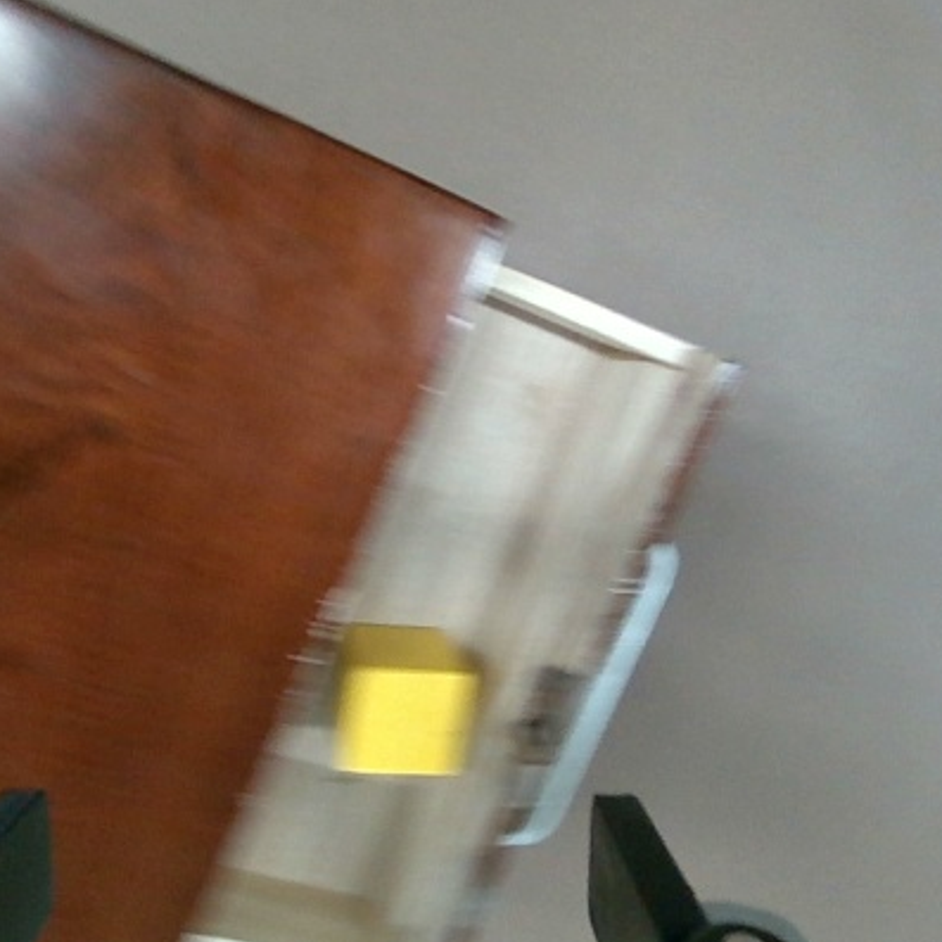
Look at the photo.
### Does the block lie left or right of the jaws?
It's right for the block.

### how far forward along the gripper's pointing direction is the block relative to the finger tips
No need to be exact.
Something like 0.22 m.

